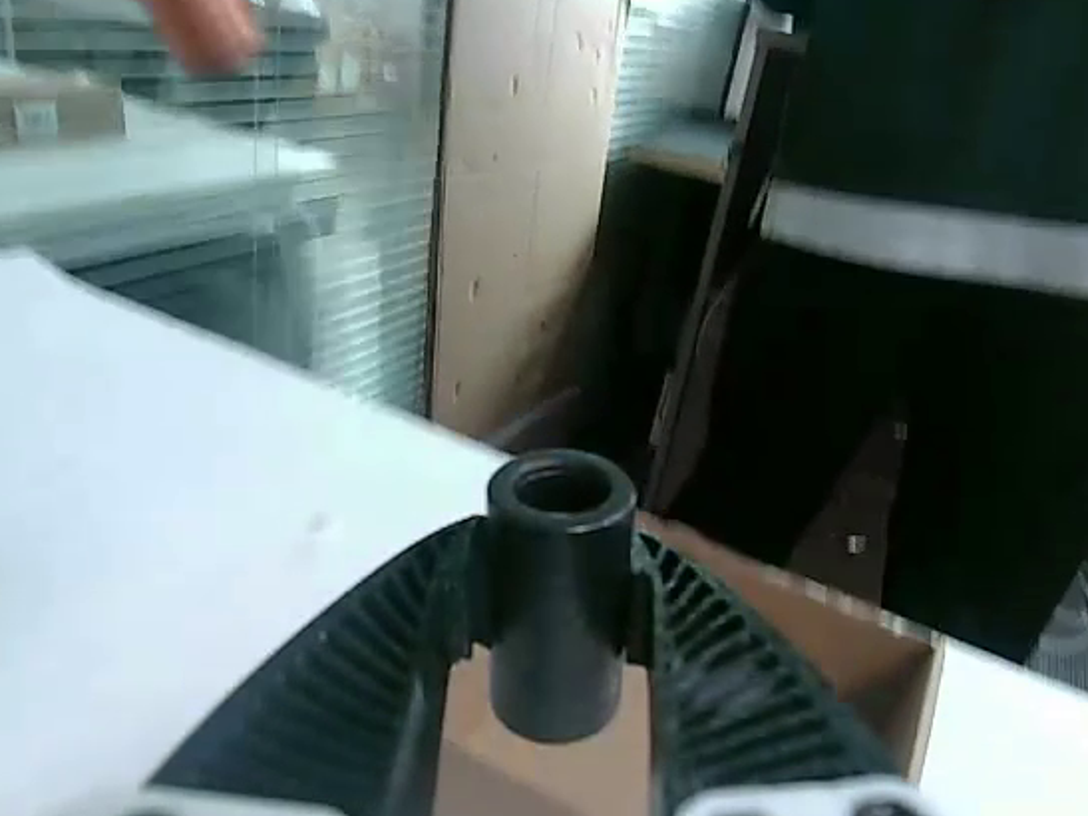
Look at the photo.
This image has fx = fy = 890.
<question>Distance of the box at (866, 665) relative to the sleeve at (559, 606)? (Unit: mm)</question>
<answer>Approximately 281 mm.</answer>
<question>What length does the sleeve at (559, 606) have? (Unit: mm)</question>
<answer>Approximately 43 mm.</answer>
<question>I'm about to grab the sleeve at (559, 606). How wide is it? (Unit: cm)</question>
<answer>Approximately 2.0 cm.</answer>
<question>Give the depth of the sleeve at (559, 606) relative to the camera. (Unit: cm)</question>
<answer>Approximately 12.2 cm.</answer>
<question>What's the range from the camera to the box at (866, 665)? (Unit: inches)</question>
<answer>Approximately 14.4 in.</answer>
